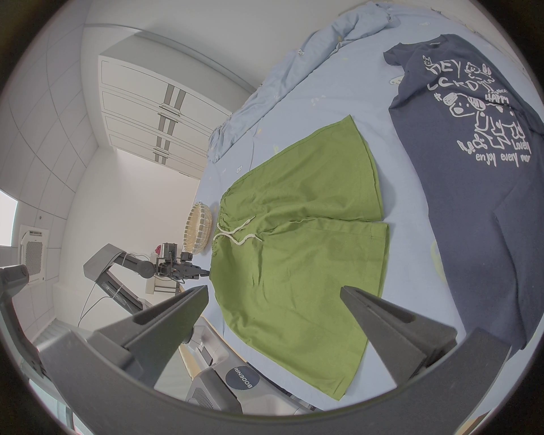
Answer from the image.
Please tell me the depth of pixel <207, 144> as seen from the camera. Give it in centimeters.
156.9

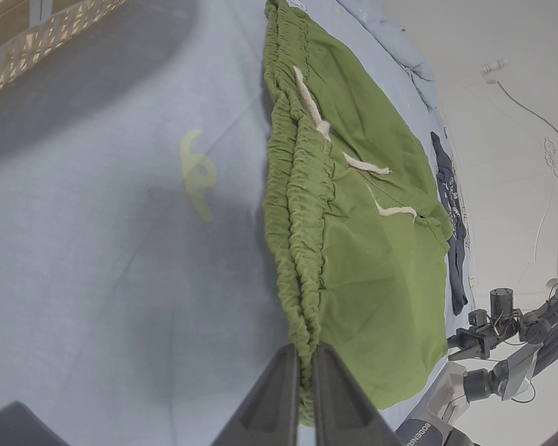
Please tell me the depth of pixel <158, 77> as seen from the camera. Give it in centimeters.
10.7

